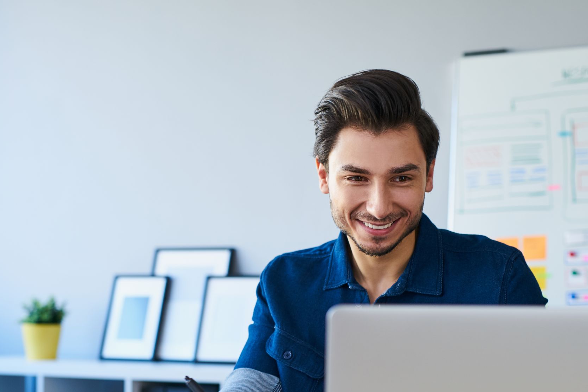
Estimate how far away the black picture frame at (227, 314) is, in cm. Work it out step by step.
Endpoints: (232, 276), (220, 362)
True size ≈ 32.0 cm
Size in the image = √((232 - 220)² + (362 - 276)²) = 87 px
Focal length ≈ 770 px
Distance from the camera = focal length × true size / size in the image = 770 × 32.0 / 87 = 283.2 cm
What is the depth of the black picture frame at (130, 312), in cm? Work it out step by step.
Endpoints: (142, 275), (126, 360)
True size ≈ 33.2 cm
Size in the image = √((142 - 126)² + (360 - 275)²) = 86 px
Distance from the camera = focal length × true size / size in the image = 770 × 33.2 / 86 = 297.3 cm
